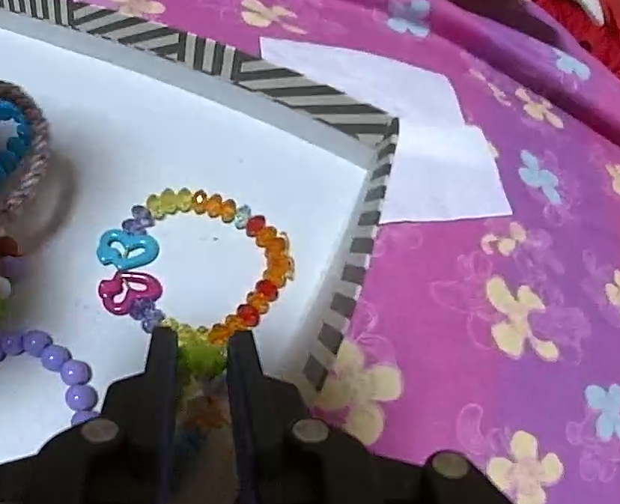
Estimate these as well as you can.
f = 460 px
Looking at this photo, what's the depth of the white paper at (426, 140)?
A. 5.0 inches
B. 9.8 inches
B.
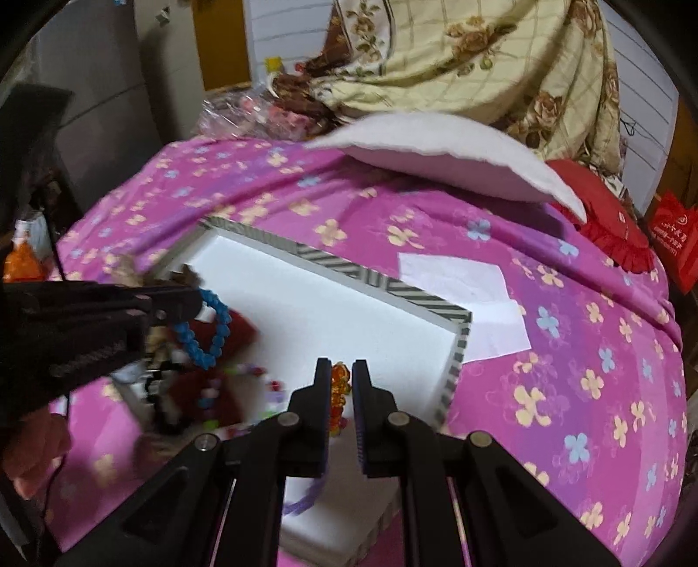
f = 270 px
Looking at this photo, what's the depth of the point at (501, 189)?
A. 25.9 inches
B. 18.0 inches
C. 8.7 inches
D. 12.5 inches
D.
